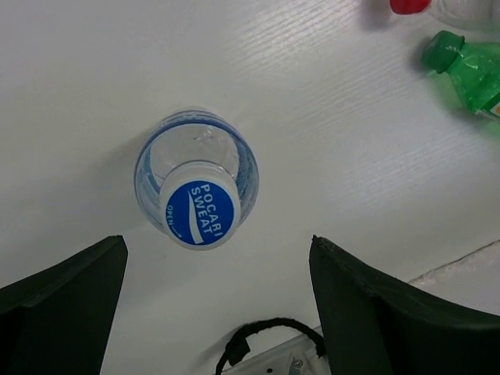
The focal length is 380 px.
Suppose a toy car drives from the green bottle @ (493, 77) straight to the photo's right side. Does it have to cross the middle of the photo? no
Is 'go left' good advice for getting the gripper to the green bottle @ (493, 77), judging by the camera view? no
